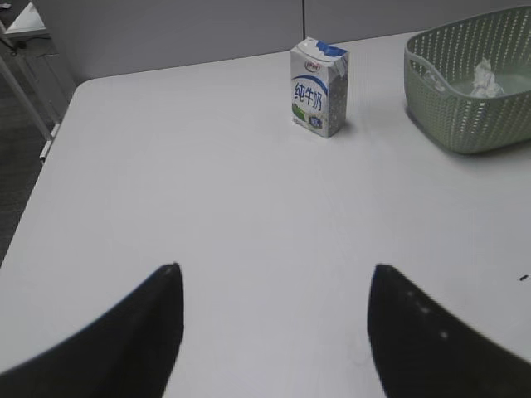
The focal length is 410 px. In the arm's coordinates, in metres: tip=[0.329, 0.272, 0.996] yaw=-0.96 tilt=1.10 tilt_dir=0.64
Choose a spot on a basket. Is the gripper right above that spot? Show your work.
Basket: pixel (467, 123)
Where the gripper would land: below the image
Gap right in the image ≈ 0.191 m
Gap up in the image ≈ 0.269 m
Image right, in the arm's axes = (cos(yaw), sin(yaw)) = (cos(-0.96), sin(-0.96)) = (0.574, -0.819)
Image up, in the arm's axes = (-sin(yaw), cos(yaw)) = (0.819, 0.574)
Move = gap right × image right + gap up × image up = 0.191 × (0.574, -0.819) + 0.269 × (0.819, 0.574) = (0.330, -0.002) m
New position = tip + move = (0.329, 0.272) + (0.330, -0.002) = (0.659, 0.270) m
Length of the move = √(0.330² + (-0.002)²) = 0.330 m
Lined up (within 0.02 m)? 0.330 ≥ 0.02, so no
